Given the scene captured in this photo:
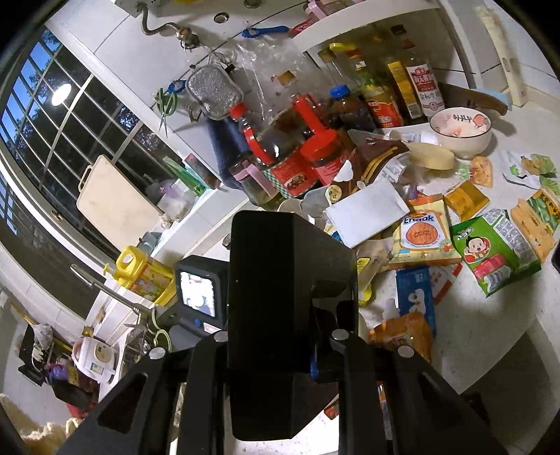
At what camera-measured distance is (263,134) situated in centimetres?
36.9

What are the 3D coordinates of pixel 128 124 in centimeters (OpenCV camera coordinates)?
(-60.6, -46.8, 59.3)

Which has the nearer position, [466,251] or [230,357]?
[230,357]

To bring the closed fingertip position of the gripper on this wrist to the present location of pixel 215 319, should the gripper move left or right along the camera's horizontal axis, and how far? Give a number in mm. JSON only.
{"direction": "left", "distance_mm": 71}

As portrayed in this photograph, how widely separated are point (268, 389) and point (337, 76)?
1.793 feet

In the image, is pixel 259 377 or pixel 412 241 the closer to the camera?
pixel 259 377

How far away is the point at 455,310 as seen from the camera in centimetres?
17.5

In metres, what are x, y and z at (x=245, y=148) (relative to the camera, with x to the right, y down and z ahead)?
(-0.088, -0.225, 0.475)

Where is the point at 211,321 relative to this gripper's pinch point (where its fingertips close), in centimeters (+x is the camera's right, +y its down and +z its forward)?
(-7.7, 4.7, 8.1)

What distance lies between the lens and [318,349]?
7.4 cm

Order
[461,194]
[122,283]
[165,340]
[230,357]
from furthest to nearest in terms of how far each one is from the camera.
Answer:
[165,340] > [122,283] > [461,194] > [230,357]

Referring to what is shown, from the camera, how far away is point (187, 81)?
13.42 inches

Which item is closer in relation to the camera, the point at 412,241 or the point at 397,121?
the point at 412,241

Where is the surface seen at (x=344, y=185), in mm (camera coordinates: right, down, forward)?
(84, -78, 277)

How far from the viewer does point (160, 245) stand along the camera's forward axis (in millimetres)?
630

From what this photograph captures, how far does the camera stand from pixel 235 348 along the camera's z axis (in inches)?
2.79

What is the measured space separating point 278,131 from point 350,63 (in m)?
0.222

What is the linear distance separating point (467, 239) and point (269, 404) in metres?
0.265

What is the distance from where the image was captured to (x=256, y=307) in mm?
76

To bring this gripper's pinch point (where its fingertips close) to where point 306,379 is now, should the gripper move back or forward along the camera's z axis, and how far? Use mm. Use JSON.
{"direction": "back", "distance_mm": 54}

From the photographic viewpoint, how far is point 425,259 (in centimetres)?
21.4

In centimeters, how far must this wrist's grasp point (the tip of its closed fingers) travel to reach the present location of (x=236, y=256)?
6.0

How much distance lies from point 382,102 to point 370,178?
0.232 metres

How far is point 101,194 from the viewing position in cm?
58.4

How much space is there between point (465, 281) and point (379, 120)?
0.373m

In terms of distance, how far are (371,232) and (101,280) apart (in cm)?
112.3

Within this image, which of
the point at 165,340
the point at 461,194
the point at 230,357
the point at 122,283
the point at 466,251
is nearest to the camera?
the point at 230,357
